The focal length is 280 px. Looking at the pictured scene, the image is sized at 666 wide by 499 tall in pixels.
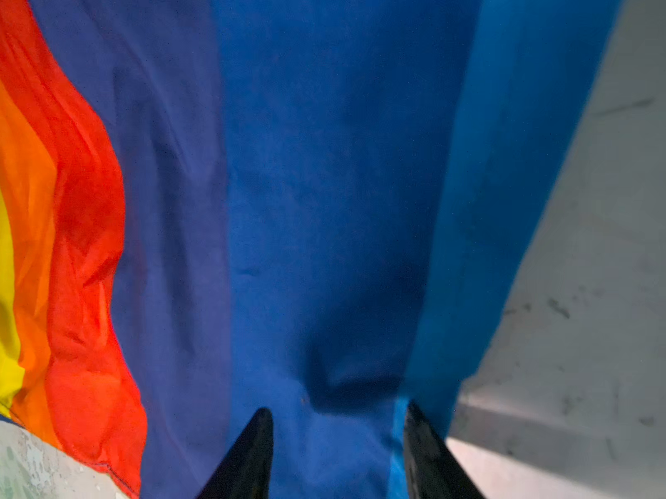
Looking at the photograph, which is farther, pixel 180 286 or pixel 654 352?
pixel 180 286

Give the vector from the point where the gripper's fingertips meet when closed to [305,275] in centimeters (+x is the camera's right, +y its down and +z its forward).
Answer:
(-0.8, -4.4, 0.6)

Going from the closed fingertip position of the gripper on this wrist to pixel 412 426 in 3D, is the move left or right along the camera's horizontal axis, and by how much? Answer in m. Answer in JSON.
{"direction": "right", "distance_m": 0.025}

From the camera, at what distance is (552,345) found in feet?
0.251

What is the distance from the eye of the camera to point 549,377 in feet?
0.256

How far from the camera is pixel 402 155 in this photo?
0.079 metres

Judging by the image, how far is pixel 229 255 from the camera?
4.26 inches

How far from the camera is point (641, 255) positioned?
66 mm

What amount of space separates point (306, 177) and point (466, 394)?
0.267 ft

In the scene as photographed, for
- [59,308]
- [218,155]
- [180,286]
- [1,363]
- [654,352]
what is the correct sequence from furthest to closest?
[1,363] → [59,308] → [180,286] → [218,155] → [654,352]

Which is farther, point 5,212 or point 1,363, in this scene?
point 1,363

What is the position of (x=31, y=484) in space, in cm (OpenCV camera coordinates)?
(-33.0, 23.9, 29.6)

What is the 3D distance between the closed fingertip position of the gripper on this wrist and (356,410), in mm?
15

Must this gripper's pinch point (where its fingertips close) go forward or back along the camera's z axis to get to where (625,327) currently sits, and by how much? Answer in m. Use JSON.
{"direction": "back", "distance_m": 0.023}

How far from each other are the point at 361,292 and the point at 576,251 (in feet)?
0.191

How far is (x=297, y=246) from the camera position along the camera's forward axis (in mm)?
96

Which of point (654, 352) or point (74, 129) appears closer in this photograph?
point (654, 352)

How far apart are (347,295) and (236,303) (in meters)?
0.048

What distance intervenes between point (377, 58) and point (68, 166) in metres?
0.169

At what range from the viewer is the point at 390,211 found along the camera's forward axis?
8.4 cm

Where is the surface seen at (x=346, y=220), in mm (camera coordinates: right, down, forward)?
(4, -8, 88)

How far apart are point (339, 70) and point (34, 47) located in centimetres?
16.8

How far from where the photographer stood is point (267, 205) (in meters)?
0.096

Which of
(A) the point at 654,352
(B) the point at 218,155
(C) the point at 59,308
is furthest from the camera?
(C) the point at 59,308

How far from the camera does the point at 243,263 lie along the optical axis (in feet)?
0.351

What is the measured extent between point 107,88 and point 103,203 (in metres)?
0.050

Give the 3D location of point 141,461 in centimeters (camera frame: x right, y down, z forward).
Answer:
(-12.1, 12.5, 17.3)
